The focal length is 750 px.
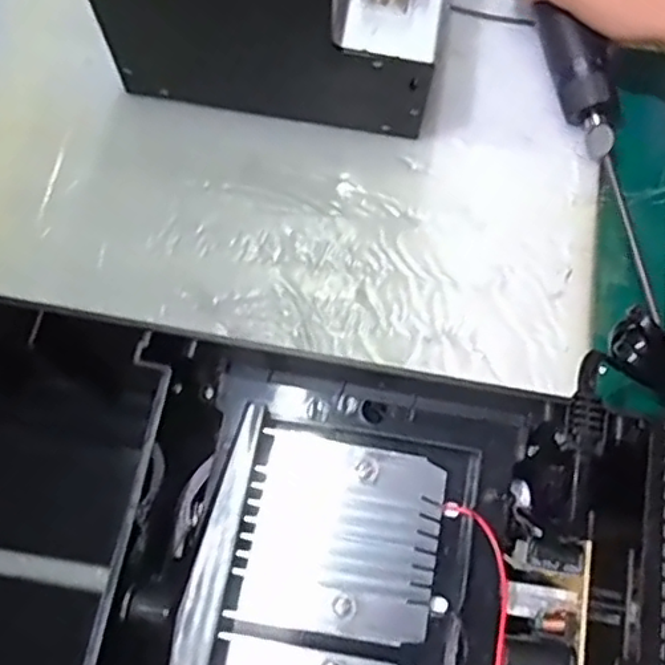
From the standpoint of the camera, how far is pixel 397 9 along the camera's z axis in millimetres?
398

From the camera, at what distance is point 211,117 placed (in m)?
0.457

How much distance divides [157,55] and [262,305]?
0.153m

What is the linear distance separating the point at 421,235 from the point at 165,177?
155 millimetres

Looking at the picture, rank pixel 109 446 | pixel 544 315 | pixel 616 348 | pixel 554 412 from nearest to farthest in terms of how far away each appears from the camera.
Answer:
1. pixel 554 412
2. pixel 616 348
3. pixel 109 446
4. pixel 544 315

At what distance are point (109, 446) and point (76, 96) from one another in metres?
0.216

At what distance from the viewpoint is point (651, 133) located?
0.465m

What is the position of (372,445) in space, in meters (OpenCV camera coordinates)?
(0.017, 0.045, 0.301)

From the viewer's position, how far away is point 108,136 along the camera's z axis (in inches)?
17.72

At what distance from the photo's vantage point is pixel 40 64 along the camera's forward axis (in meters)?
0.459

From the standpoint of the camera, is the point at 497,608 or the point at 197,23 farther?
the point at 197,23

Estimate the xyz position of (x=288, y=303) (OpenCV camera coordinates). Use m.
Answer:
(-0.024, -0.017, 0.423)

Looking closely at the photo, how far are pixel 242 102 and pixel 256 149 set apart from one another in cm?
3.0

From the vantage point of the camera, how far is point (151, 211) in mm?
439

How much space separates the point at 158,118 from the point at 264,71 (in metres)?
0.077

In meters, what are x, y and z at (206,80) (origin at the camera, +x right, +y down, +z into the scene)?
(-0.073, -0.148, 0.439)

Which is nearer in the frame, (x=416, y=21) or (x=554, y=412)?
(x=554, y=412)

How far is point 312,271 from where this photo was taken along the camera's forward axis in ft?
1.407

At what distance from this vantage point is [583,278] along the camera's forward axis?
42.8cm

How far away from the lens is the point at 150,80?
1.469 ft

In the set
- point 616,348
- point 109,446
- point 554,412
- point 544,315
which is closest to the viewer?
point 554,412

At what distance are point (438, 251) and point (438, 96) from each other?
104 mm
